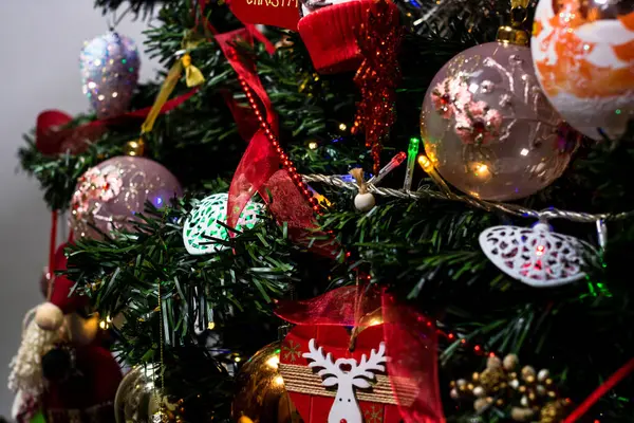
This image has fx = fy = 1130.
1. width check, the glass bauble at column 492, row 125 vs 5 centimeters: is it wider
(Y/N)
Y
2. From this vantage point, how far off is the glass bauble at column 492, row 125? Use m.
0.574 meters
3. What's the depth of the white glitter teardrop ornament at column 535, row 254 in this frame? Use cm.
53.9 centimeters
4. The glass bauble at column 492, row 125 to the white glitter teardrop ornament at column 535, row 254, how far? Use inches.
2.9 inches
